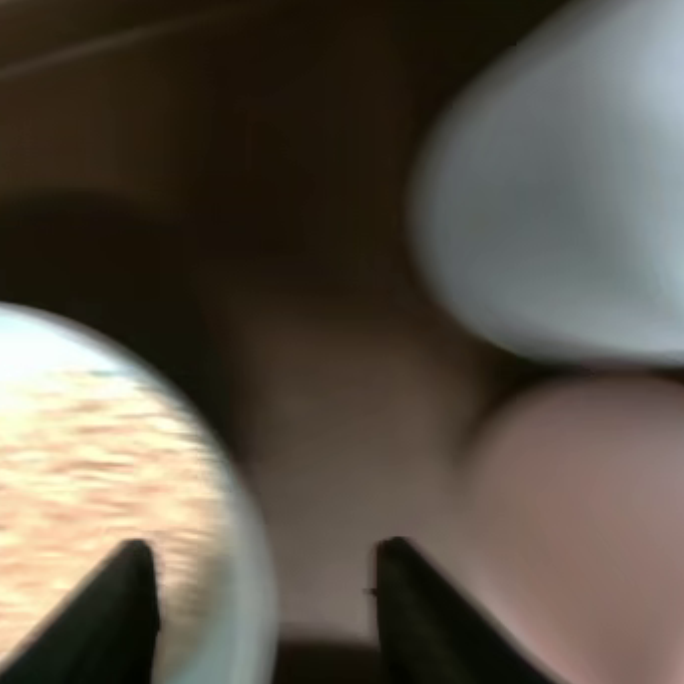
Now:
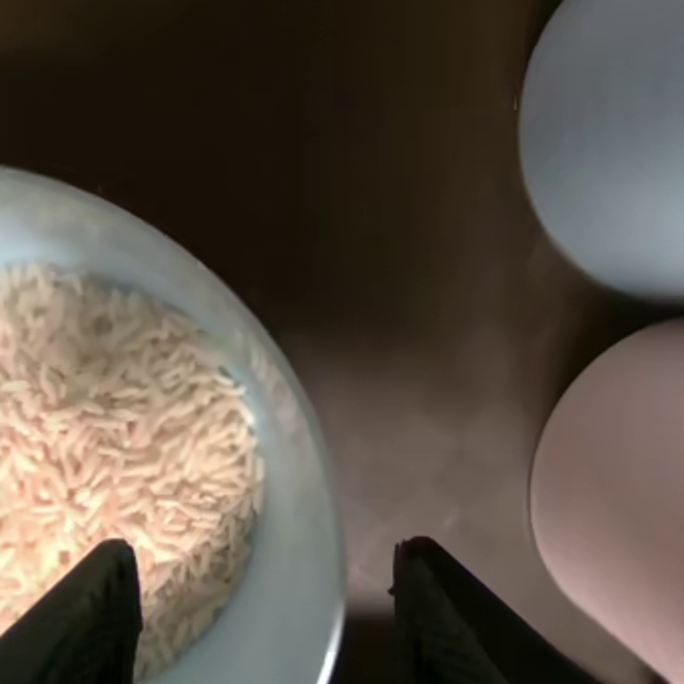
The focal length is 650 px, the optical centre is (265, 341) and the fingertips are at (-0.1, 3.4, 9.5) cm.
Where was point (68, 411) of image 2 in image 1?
[70, 474]
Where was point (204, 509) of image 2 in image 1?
[178, 552]
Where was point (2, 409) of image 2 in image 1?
[19, 475]
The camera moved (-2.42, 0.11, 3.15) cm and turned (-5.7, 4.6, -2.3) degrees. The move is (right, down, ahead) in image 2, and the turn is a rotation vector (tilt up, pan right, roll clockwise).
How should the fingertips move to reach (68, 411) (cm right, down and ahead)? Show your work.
Match in image 1: (70, 474)
Lens distortion: small
Without the rotation = (70, 474) rotated by (5.7, -4.6, 2.3) degrees = (11, 401)
Parallax in x = 11 − 68 = -57 px
Pixels from centre = 11 − 265 = -254 px
Depth = (focal length × move right − pixels from centre × move ahead) / parallax = (650 × (-2.42) − (-254) × 3.15) / (-57) = (-1573 − (-800.1)) / (-57) = -772.9 / (-57) = 13.6 cm
Right of the camera = (x − centre x) × depth / focal length = (68 − 265) × 13.6 / 650 = -4.1 cm
Down from the camera = (y − centre y) × depth / focal length = (411 − 341) × 13.6 / 650 = 1.5 cm
Offset = (right, down, depth) − fingertips = (-4.1, 1.5, 13.6) − (-0.1, 3.4, 9.5) = (-4.0, -1.9, 4.1) cm
Is that point where the fingertips would close? no
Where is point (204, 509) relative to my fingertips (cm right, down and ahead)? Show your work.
Match in image 1: (178, 552)
Lens distortion: small
Without the rotation = (178, 552) rotated by (5.7, -4.6, 2.3) degrees = (120, 480)
Parallax in x = 120 − 204 = -84 px
Pixels from centre = 120 − 265 = -145 px
Depth = (focal length × move right − pixels from centre × move ahead) / parallax = (650 × (-2.42) − (-145) × 3.15) / (-84) = (-1573 − (-456.75)) / (-84) = -1116.25 / (-84) = 13.3 cm
Right of the camera = (x − centre x) × depth / focal length = (204 − 265) × 13.3 / 650 = -1.2 cm
Down from the camera = (y − centre y) × depth / focal length = (509 − 341) × 13.3 / 650 = 3.4 cm
Offset = (right, down, depth) − fingertips = (-1.2, 3.4, 13.3) − (-0.1, 3.4, 9.5) = (-1.1, 0.0, 3.8) cm
Is that point where the fingertips would close? no
